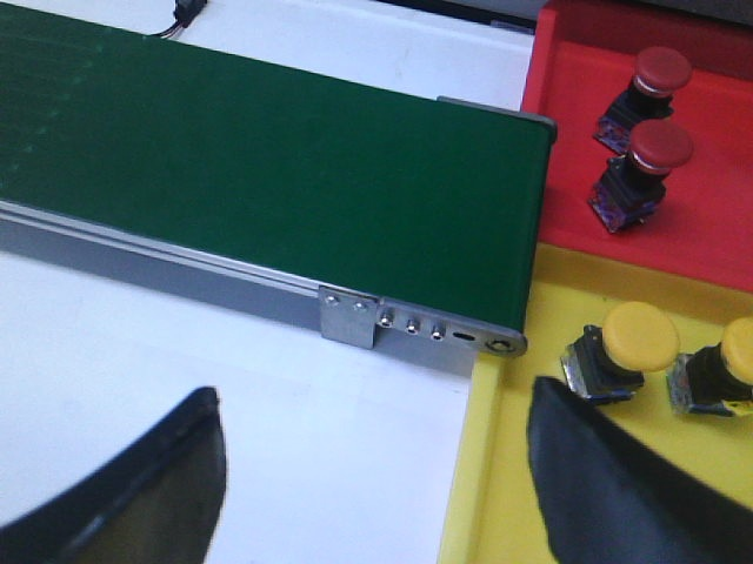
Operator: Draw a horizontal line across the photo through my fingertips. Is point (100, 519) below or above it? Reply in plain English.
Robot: Point (100, 519) appears below the fingertips in the photo.
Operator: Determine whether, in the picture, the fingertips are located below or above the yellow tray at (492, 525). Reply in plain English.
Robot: The fingertips appear above the yellow tray at (492, 525) in the picture.
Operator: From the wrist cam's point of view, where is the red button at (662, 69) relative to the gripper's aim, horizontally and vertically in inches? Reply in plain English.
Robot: 7.5 inches right and 2.3 inches up in the end effector's frame.
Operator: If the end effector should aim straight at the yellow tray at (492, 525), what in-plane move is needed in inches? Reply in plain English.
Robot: 2.4 inches right and 6.7 inches down to line up with the yellow tray at (492, 525).
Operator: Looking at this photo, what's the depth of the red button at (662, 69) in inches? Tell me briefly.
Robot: It's roughly 15.5 inches from the lens.
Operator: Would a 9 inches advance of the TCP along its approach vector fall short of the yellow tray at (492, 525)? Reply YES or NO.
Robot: NO
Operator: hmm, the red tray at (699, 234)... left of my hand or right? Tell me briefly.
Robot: From what I can see, right.
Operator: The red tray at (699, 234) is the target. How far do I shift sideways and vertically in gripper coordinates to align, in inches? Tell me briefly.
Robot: Shift 9.0 inches right and 2.1 inches down.
